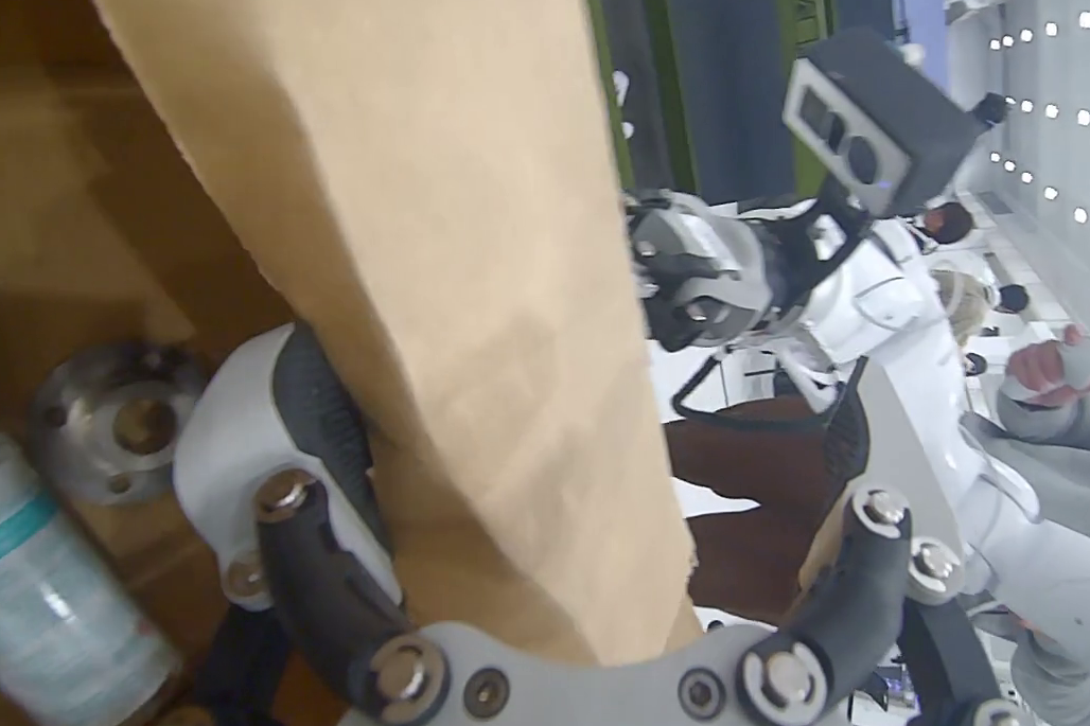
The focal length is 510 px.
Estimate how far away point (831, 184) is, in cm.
23.5
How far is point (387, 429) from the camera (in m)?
0.106
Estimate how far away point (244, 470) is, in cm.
8.0
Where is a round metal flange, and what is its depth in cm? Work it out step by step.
Pixel: (106, 419)
Edges: (82, 502), (136, 341)
Size in the image = √((136 − 82)² + (502 − 341)²) = 170 px
True size ≈ 5.0 cm
Depth = focal length × true size ÷ size in the image = 510 × 5.0 ÷ 170 = 15.0 cm
